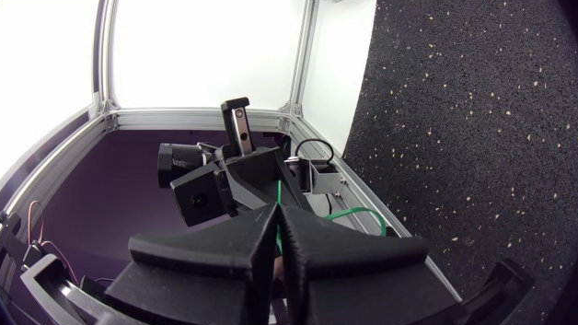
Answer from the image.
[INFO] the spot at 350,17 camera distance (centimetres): 43.4
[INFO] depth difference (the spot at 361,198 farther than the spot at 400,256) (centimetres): 35.7
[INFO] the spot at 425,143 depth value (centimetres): 27.2
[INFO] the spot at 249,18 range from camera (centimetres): 59.6
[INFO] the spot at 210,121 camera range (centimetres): 70.2
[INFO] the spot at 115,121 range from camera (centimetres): 56.7
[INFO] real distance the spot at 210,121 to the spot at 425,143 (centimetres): 66.3
